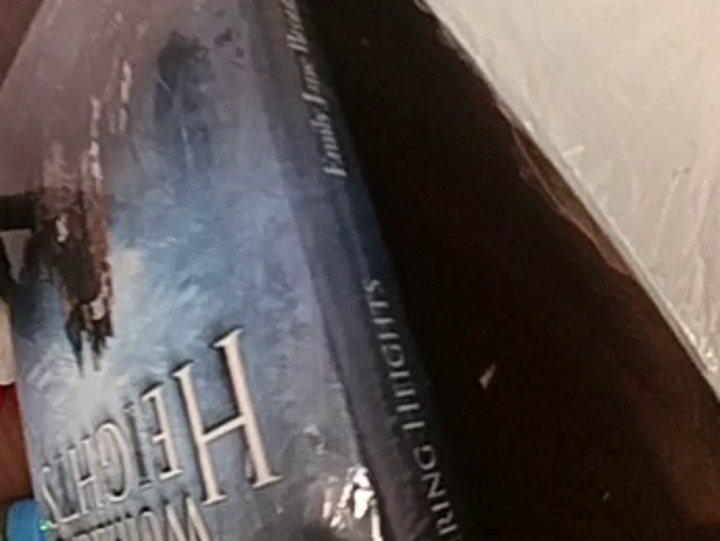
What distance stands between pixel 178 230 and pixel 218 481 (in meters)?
0.04

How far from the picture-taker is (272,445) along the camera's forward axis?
10.1 centimetres

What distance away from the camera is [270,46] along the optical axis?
0.11 m

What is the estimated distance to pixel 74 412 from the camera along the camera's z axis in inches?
6.28

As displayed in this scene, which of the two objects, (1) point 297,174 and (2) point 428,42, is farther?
(2) point 428,42

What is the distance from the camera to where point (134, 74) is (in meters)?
0.14

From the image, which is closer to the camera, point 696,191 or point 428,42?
point 696,191

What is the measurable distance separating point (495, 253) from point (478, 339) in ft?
0.05

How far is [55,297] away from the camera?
170 mm

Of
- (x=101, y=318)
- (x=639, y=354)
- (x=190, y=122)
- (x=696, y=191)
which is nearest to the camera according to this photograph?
(x=696, y=191)

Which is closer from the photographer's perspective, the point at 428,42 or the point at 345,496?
the point at 345,496

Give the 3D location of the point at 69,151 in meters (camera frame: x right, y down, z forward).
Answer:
(-0.073, -0.029, 0.167)

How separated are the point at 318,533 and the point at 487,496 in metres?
0.04

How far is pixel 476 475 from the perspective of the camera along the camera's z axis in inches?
4.63

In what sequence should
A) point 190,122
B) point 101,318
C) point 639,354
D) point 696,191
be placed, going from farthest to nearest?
point 101,318 > point 190,122 > point 639,354 > point 696,191

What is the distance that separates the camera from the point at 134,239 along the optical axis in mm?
135

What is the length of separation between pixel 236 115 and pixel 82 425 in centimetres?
8.7

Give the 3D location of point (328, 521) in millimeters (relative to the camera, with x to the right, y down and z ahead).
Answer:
(-4, 34, 91)

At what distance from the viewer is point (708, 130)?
0.254 ft

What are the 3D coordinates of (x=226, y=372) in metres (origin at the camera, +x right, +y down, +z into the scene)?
(-0.021, 0.016, 0.110)

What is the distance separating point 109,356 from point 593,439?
97 millimetres

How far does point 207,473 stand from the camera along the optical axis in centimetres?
11.4

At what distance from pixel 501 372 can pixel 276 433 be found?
3.9 cm
